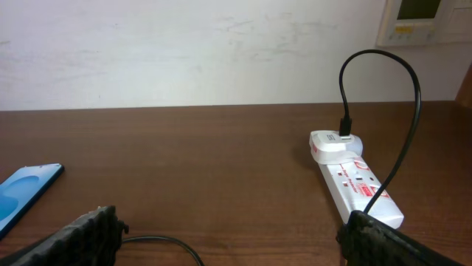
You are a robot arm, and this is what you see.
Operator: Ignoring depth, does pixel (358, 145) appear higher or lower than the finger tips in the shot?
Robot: higher
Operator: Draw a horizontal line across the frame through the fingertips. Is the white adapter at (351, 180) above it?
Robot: yes
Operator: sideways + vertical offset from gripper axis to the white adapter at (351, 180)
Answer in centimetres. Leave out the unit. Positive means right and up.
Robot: +16.0, -12.5
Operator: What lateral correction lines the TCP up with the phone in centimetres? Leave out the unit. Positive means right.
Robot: -31.7
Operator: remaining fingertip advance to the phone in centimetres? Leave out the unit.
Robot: 21.9
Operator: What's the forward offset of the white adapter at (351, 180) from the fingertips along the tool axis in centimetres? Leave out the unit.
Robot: 20.0
